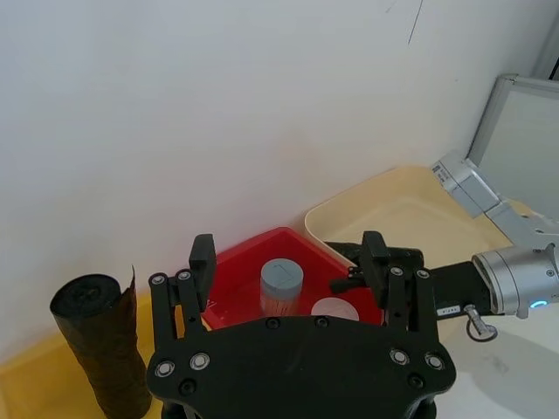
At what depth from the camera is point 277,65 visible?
1.306 feet

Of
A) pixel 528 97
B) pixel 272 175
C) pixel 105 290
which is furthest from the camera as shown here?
pixel 528 97

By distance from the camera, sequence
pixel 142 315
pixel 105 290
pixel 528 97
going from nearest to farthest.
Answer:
pixel 105 290
pixel 142 315
pixel 528 97

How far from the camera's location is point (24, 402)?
0.310 m

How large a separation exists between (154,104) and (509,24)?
0.923m

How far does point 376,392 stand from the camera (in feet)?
0.314

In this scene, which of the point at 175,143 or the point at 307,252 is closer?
the point at 175,143

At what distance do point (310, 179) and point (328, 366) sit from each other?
0.448 metres

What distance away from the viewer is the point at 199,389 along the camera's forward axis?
0.097 metres

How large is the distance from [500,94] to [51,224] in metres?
1.143

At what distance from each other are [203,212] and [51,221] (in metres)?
0.160

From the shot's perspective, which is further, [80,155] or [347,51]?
[347,51]

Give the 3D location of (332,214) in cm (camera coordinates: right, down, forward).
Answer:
(9.5, 0.6, 60.9)

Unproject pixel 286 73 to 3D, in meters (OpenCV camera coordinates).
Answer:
(0.010, -0.166, 0.414)

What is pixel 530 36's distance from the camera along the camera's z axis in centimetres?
97.1

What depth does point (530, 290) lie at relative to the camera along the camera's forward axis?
317mm

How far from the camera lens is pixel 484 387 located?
421mm

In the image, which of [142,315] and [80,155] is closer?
[80,155]

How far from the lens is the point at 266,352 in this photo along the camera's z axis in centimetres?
10.7

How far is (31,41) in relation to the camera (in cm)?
23.5

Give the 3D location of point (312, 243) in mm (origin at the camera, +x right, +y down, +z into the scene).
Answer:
(49, 46, 496)

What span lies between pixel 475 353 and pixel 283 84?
1.437 ft

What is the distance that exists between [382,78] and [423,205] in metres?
0.324
